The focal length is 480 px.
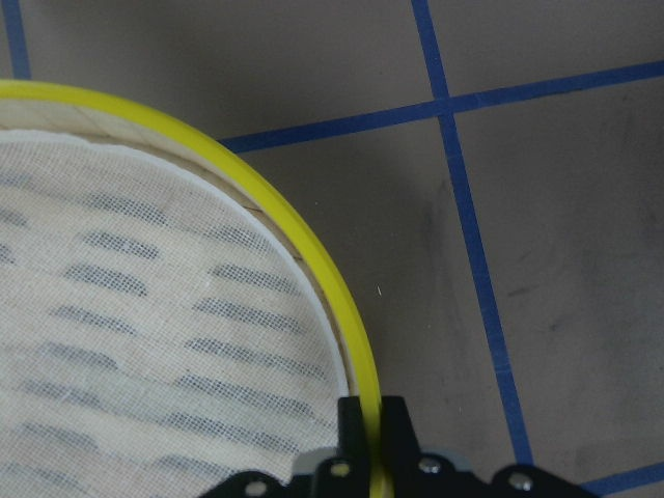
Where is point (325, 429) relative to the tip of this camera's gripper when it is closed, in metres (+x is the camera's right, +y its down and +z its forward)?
(-0.016, 0.018, 0.043)

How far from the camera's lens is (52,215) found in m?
0.218

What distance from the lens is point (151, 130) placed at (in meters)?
0.167

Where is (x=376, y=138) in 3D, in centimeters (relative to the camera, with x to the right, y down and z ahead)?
(2.2, -6.4, 28.6)

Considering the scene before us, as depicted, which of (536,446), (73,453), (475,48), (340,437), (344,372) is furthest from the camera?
(475,48)

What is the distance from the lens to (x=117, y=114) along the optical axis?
6.35 inches

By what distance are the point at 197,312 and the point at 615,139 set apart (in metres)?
0.267

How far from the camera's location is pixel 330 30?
0.952 feet

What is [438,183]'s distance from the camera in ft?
0.938

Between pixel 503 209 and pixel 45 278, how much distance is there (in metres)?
0.249

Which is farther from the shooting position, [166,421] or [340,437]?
[166,421]

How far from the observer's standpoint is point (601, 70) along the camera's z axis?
30.0 cm

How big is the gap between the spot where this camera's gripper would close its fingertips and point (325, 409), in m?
0.049

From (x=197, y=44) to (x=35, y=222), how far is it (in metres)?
0.139

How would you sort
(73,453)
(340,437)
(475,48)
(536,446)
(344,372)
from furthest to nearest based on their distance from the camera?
(475,48) > (536,446) > (73,453) > (344,372) > (340,437)

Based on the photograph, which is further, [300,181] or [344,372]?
[300,181]

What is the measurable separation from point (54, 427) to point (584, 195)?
314mm

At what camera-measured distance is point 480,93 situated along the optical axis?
11.53 inches

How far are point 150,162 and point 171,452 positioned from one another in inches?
5.15

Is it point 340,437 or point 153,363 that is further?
point 153,363

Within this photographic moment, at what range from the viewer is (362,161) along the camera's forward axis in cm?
28.4

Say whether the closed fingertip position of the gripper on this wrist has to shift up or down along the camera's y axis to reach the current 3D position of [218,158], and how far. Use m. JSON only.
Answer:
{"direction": "up", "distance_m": 0.090}

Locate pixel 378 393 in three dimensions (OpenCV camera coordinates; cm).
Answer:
(1.3, 4.7, 15.3)

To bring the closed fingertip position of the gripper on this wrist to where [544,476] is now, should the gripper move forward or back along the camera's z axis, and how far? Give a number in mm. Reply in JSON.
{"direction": "back", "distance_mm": 54}

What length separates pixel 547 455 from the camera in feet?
0.902

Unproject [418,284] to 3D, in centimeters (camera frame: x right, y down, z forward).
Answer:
(4.7, 2.3, 27.9)

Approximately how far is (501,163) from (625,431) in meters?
0.173
